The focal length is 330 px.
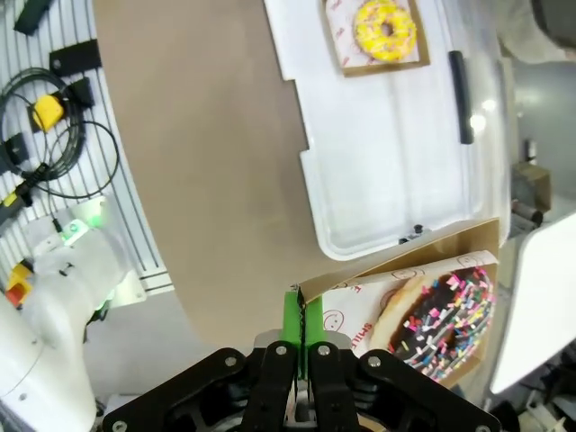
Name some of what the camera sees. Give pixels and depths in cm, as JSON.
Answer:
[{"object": "brown cardboard tray", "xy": [414, 259], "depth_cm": 16.8}, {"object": "chocolate sprinkled donut", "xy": [441, 310], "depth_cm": 16.2}]

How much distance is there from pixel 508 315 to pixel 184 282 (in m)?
0.807

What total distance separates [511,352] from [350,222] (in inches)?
30.63

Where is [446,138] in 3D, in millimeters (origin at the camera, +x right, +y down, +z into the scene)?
(259, -140, 481)

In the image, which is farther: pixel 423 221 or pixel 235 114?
pixel 423 221

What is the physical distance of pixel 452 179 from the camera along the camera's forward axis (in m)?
0.508

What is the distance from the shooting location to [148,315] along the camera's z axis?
123.7 cm

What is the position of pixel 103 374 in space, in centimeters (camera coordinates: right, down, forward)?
(-92.0, 74.9, 130.5)

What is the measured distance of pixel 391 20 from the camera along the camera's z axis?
1.238 ft

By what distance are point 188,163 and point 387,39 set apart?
32.8cm

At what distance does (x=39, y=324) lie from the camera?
0.343m

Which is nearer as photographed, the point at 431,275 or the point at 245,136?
the point at 431,275

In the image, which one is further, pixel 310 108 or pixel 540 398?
pixel 540 398

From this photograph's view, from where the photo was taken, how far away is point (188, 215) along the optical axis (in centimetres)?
46.5

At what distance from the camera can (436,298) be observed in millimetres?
159

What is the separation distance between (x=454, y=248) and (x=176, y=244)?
15.90 inches

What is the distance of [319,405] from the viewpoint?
7.6cm

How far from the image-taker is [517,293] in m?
0.688
